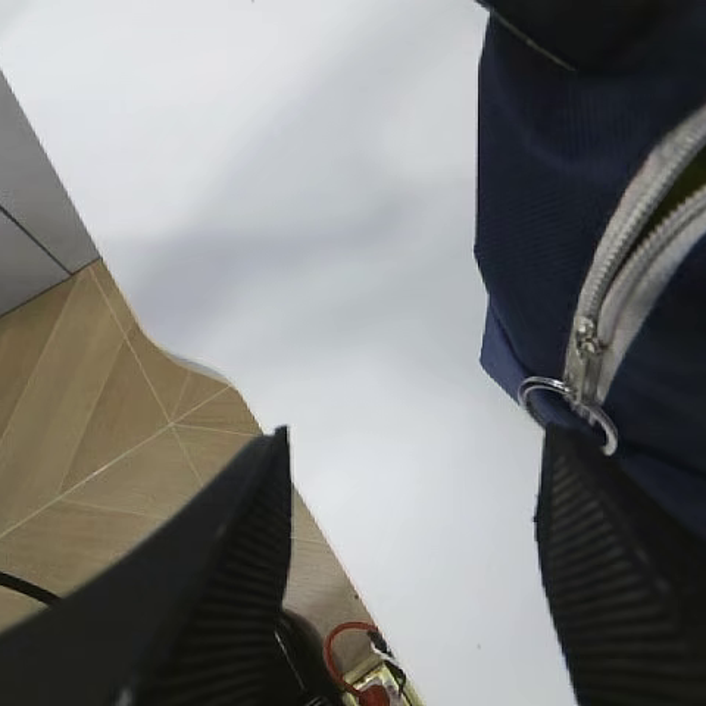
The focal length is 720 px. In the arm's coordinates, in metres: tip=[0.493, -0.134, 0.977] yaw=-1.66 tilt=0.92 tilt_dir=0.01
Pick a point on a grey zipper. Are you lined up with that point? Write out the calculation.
Grey zipper: pixel (681, 146)
Spot straight below the gripper: (468, 607)
Error right in the picture: about 0.051 m
Error up in the picture: about 0.053 m
Picture right, in the arm's axes = (cos(yaw), sin(yaw)) = (cos(-1.66), sin(-1.66)) = (-0.089, -0.996)
Picture up, in the arm's axes = (-sin(yaw), cos(yaw)) = (0.996, -0.089)
Move = error right * picture right + error up * picture up = 0.051 * (-0.089, -0.996) + 0.053 * (0.996, -0.089) = (0.048, -0.056) m
New position = tip + move = (0.493, -0.134) + (0.048, -0.056) = (0.541, -0.190) m
Distance to move = sqrt(0.048^2 + (-0.056)^2) = 0.074 m
Lined up (within 0.02 m)? 0.074 >= 0.02, so no
